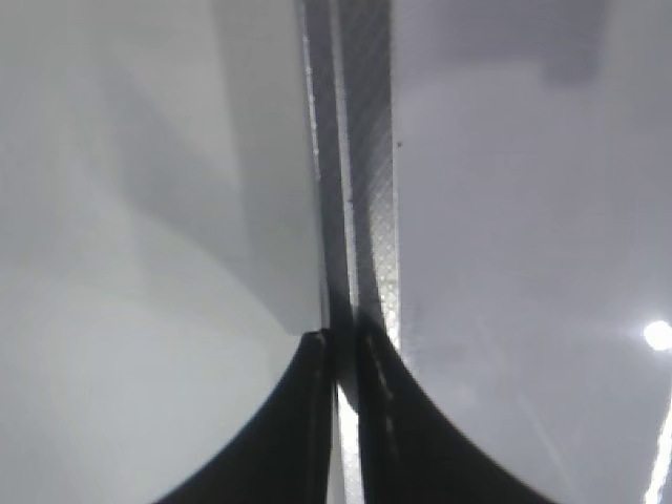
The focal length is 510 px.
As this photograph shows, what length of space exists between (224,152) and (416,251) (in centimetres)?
5.2

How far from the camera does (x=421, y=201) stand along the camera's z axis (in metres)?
0.12

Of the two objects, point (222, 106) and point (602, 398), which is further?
point (602, 398)

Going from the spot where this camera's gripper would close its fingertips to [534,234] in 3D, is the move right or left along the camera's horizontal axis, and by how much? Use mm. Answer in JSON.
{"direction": "right", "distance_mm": 47}

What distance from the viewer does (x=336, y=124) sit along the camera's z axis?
0.368ft

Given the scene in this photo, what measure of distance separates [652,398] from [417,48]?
0.436 ft

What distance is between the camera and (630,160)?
0.415 feet

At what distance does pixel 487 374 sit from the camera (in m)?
0.15

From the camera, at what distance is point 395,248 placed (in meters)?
0.13

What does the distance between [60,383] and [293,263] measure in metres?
0.07

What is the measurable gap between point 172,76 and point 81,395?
0.281ft

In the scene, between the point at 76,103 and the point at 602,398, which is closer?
the point at 76,103

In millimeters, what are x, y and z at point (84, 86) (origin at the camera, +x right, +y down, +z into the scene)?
(-52, -31, 108)

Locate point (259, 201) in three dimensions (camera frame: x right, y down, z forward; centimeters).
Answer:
(-1.8, -0.8, 12.1)

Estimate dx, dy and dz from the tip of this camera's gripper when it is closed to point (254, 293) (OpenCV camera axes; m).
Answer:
(-0.023, -0.021, 0.010)

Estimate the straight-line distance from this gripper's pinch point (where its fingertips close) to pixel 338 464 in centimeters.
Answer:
4.0

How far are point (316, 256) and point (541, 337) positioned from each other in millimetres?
69

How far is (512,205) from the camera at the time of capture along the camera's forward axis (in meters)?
0.13

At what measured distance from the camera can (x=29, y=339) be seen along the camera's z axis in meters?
0.13

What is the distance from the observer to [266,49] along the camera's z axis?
0.11 m

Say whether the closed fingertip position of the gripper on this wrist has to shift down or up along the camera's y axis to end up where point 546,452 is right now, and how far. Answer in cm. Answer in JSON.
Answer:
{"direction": "down", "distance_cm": 3.4}

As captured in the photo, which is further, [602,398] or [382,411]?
[602,398]

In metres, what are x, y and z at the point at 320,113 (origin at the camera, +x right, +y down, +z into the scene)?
(-0.003, -0.026, 0.111)

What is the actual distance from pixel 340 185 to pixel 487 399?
0.08m

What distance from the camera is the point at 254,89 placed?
11.1cm
